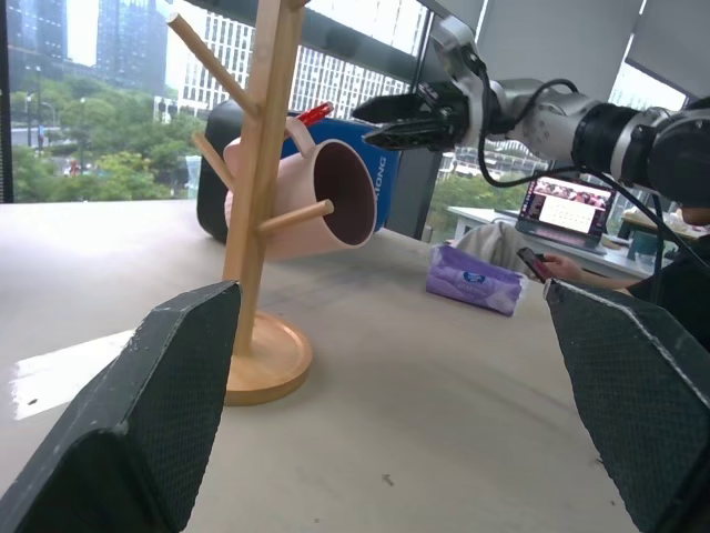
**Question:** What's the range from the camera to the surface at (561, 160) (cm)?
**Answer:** 42.6 centimetres

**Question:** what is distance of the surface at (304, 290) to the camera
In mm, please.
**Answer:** 483 millimetres

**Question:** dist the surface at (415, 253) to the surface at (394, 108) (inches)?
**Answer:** 11.3 inches

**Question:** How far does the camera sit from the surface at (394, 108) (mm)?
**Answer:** 482 millimetres

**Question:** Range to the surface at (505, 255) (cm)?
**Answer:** 132.4 centimetres

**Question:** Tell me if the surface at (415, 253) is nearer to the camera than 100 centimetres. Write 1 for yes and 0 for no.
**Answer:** 1

